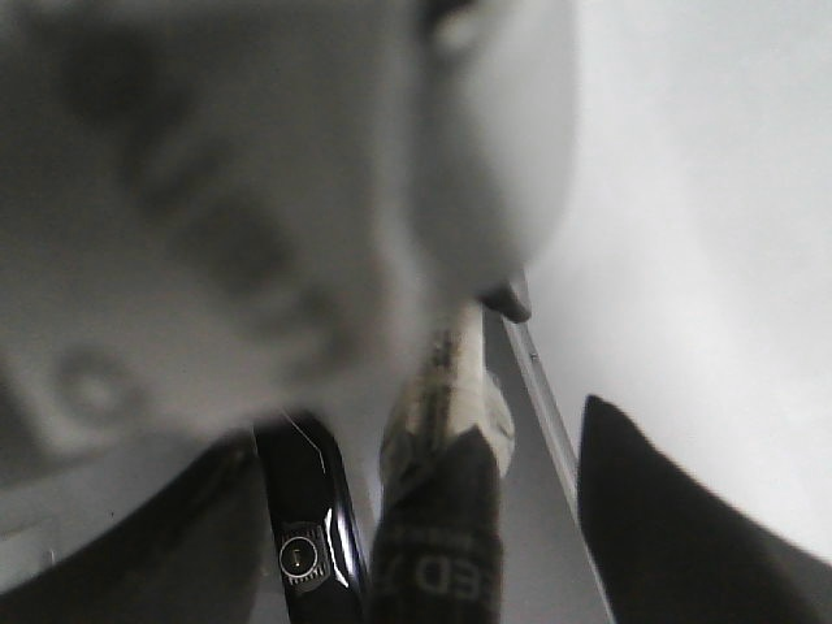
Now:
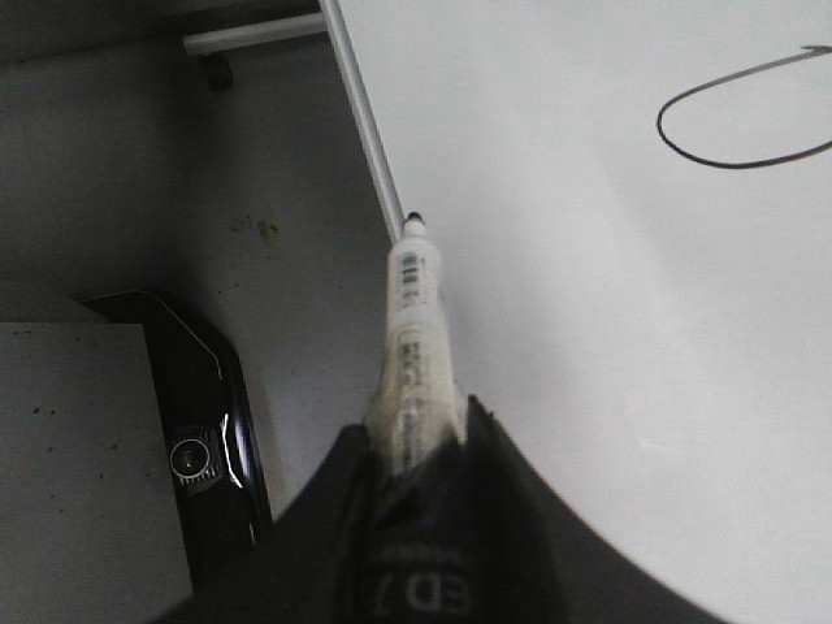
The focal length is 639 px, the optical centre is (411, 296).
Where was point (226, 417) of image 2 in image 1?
[330, 512]
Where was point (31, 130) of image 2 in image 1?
hidden
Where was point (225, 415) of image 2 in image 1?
[329, 509]
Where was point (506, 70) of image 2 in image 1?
[632, 186]
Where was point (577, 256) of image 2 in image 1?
[728, 371]
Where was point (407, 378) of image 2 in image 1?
moved
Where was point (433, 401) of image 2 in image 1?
moved
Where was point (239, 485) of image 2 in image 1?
[345, 584]
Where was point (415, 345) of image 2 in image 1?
moved
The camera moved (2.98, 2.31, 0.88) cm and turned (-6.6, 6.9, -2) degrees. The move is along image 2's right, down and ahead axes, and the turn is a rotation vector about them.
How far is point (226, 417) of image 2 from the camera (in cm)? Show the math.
Same point in image 1: (330, 512)
Lens distortion: small
Corrected for the turn = (330, 512) rotated by (6.6, -6.9, 2) degrees = (248, 432)
Parallax in x = 248 − 226 = 22 px
Pixels from centre = 248 − 411 = -163 px
Depth = (focal length × move right − pixels from centre × move ahead) / parallax = (639 × 2.98 − (-163) × 0.88) / 22 = (1904.22 − (-143.44)) / 22 = 2047.66 / 22 = 93.1 cm
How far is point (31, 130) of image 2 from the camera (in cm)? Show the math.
Same point in image 1: hidden, so can't triangulate
Depth by eye ≈ 109.1 cm
